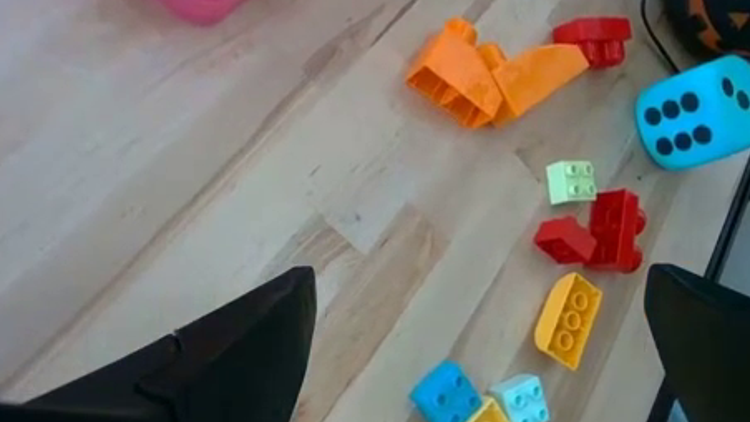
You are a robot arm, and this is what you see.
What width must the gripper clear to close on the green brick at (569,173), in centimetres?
The green brick at (569,173): about 3.6 cm.
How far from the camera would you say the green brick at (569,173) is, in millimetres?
Roughly 418 mm from the viewpoint.
